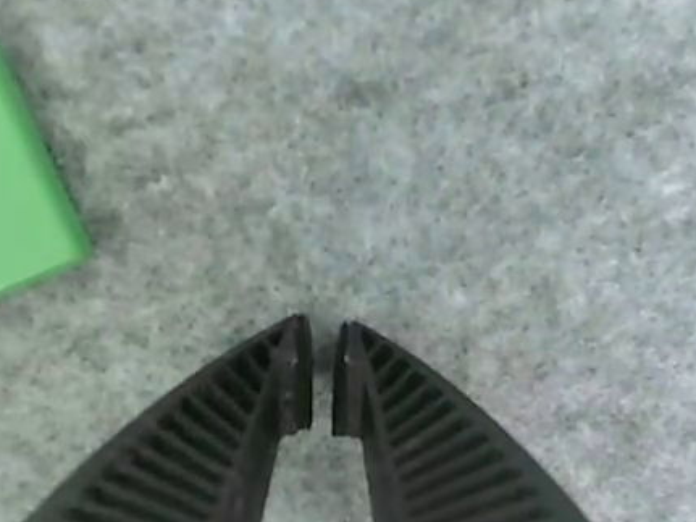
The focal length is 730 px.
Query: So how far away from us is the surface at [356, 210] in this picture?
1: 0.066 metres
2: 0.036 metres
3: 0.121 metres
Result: 3
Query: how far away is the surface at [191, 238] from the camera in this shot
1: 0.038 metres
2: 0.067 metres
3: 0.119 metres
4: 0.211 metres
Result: 3
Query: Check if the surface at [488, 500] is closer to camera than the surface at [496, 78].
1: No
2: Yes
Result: 2
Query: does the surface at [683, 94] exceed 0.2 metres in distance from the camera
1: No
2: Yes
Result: 1
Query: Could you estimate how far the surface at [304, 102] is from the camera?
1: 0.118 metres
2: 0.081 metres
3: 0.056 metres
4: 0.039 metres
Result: 1
